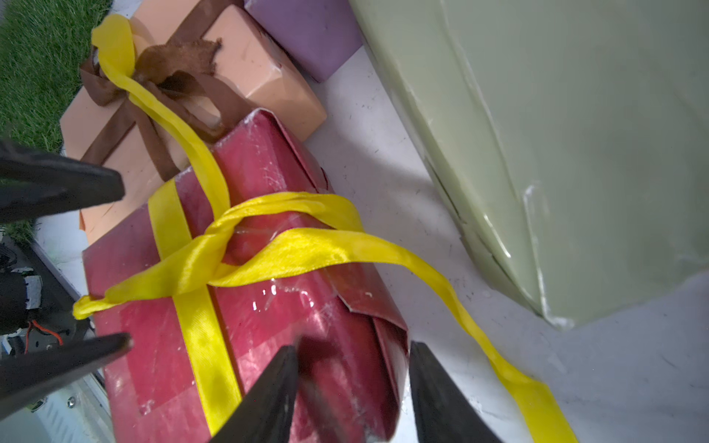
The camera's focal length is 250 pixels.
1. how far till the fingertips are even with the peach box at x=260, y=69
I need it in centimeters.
That'd be 8.2 cm.
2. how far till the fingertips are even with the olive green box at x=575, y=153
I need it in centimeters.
That'd be 1.6 cm.
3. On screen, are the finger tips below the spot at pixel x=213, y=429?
No.
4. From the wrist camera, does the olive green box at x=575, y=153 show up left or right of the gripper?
Going by the photo, right.
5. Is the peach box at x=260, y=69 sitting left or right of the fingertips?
That's left.
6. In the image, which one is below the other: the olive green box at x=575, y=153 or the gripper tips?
The gripper tips appear below the olive green box at x=575, y=153 in the image.
